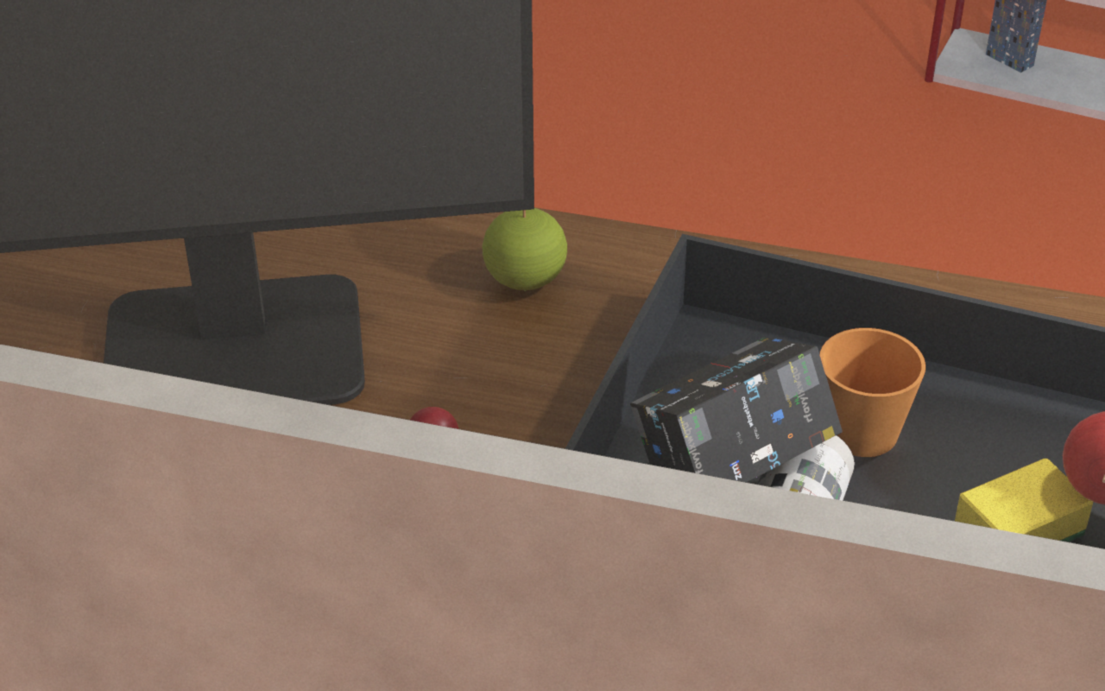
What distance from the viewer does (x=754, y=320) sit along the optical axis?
1.553 m

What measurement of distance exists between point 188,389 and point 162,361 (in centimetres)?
83.5

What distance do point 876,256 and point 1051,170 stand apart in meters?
0.419

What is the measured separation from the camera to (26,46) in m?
1.312

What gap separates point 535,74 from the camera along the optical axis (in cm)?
333.7

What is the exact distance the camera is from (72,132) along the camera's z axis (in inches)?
53.72

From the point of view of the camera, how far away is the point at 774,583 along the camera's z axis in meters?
0.650

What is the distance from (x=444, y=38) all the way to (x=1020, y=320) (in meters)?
0.524

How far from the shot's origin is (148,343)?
1521 mm

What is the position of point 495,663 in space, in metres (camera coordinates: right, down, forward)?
(-0.024, 0.131, 0.724)

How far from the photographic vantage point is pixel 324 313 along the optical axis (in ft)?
5.089

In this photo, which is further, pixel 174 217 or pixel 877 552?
pixel 174 217

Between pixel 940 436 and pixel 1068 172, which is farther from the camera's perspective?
pixel 1068 172

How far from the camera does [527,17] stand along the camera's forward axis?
135.4 centimetres

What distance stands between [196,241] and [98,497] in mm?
756

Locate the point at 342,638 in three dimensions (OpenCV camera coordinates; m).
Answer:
(-0.088, 0.123, 0.741)

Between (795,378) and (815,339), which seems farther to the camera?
(815,339)

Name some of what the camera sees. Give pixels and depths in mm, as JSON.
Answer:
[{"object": "box", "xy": [740, 412], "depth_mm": 1275}, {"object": "sponge", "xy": [1028, 503], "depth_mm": 1327}]
